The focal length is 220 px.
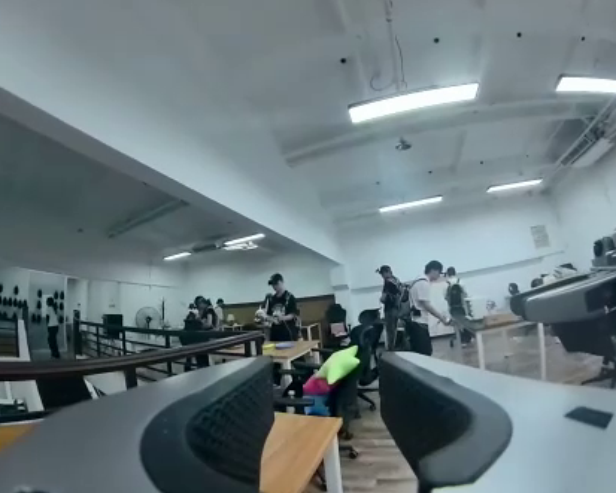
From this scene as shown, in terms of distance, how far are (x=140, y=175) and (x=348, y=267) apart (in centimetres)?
459.3

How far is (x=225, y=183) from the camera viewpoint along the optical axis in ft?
6.53

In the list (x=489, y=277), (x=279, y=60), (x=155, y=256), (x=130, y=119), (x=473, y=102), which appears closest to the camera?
(x=130, y=119)

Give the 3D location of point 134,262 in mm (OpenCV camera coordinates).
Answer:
(-4430, 420, 5043)

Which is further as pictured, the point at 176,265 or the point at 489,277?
the point at 176,265

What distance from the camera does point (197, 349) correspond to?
1432 millimetres

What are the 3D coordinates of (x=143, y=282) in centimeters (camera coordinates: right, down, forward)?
(-424.2, 92.0, 514.3)

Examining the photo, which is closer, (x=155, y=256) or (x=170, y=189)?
(x=170, y=189)

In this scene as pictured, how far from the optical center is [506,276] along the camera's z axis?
13.295 feet

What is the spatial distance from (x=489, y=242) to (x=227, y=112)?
5.63 metres

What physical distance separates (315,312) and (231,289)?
2.31m

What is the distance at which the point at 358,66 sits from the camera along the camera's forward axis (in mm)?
2018

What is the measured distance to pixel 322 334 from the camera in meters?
5.29

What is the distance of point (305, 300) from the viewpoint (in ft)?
18.48

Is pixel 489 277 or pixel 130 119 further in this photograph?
pixel 489 277

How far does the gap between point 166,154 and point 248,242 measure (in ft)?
13.19

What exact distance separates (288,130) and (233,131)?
0.96 meters

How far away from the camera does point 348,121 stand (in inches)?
110.53

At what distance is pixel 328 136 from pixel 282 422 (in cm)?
328.4

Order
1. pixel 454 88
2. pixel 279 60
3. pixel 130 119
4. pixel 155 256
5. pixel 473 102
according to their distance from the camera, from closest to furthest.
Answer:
pixel 130 119
pixel 454 88
pixel 279 60
pixel 473 102
pixel 155 256

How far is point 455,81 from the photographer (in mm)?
2036

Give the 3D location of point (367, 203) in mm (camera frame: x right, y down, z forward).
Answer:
(1230, -902, 4503)

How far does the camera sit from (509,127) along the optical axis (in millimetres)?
2544
